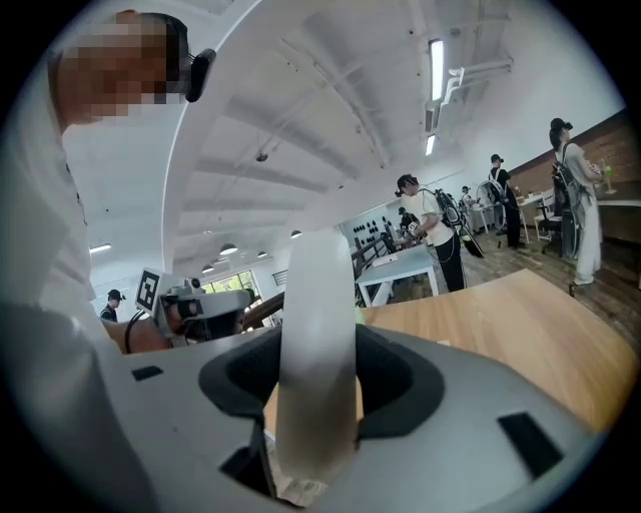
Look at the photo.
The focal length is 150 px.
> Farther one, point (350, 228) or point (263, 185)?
Point (350, 228)
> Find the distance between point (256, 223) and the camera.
6.33 m
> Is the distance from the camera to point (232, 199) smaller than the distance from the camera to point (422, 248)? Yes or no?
No
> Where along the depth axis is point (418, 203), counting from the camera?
1.42 m
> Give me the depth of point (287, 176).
4.46 m
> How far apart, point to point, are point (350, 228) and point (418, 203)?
5.61 m
